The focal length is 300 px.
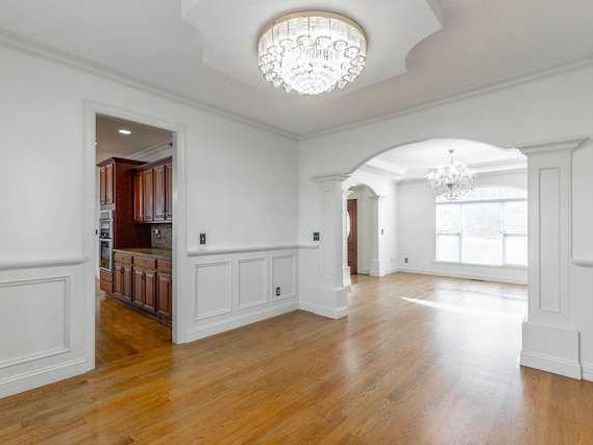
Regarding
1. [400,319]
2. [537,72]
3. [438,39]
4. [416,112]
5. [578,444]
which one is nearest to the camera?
[578,444]

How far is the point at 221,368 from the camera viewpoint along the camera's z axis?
9.33ft

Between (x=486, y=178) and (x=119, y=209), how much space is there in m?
8.08

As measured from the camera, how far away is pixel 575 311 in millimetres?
2673

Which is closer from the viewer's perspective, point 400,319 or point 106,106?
point 106,106

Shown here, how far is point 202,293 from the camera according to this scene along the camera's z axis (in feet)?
12.0

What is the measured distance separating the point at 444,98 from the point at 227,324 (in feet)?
12.1

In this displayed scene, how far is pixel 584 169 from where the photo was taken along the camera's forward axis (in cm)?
265

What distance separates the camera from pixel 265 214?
4.41 m

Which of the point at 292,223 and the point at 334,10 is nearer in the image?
the point at 334,10

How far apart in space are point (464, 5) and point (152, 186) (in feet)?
16.0

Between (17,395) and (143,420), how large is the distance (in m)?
1.15

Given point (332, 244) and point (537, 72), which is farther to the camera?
point (332, 244)

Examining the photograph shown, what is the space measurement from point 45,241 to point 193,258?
4.48 feet

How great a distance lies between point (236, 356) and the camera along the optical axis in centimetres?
309

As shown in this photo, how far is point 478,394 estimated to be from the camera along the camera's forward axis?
7.83 ft

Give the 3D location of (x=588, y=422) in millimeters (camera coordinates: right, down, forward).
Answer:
(1964, 1346, 2033)

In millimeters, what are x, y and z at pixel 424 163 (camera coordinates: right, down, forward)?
(2954, -1366, 6989)

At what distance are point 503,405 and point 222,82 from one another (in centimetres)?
369

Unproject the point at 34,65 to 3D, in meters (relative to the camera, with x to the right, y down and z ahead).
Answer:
(-2.15, -1.29, 2.52)

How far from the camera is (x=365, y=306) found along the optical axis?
5.02m

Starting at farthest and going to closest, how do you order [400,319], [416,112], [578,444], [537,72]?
[400,319] → [416,112] → [537,72] → [578,444]

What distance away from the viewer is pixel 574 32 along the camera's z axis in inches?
88.9
